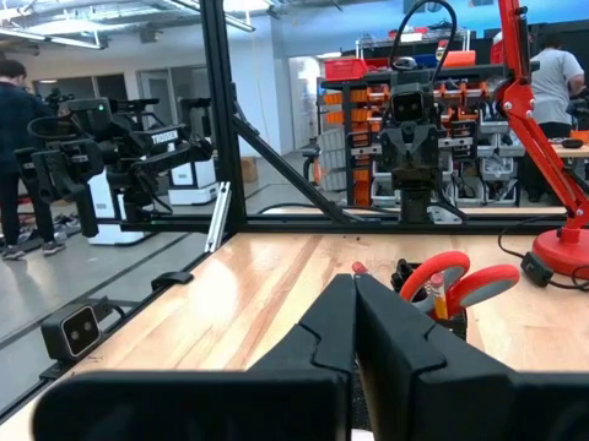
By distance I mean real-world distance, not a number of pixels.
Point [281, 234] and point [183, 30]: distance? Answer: 16.0 feet
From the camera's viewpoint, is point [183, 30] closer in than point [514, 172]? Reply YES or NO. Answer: NO
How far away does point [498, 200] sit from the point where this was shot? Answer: 7.1 feet
